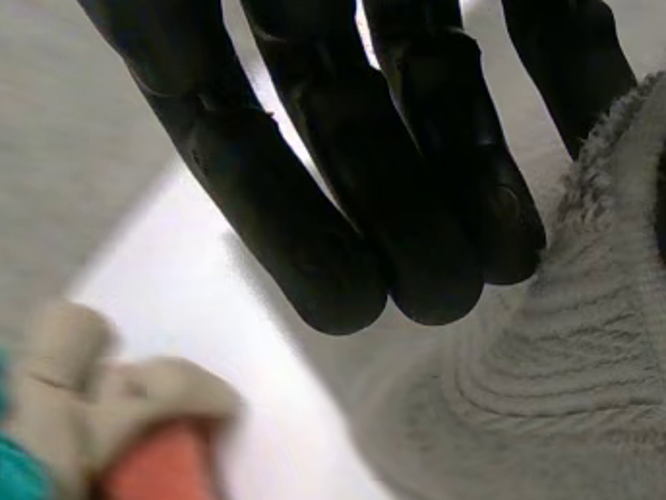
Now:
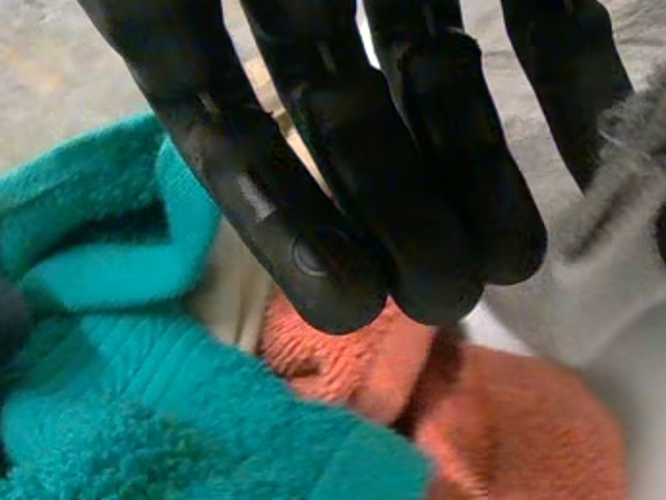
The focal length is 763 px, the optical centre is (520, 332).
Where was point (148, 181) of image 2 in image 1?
out of view
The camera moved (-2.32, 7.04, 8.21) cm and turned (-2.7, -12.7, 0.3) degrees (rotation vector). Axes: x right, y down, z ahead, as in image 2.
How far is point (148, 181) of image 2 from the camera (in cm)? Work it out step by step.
Match in image 1: out of view, so can't triangulate
Estimated depth ≈ 18.3 cm
